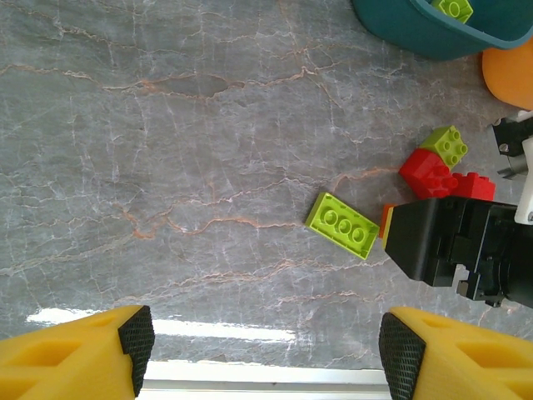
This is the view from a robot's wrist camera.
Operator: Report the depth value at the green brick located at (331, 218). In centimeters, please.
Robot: About 27.1 centimeters.
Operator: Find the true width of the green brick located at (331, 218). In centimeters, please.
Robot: 3.1 centimeters, roughly.
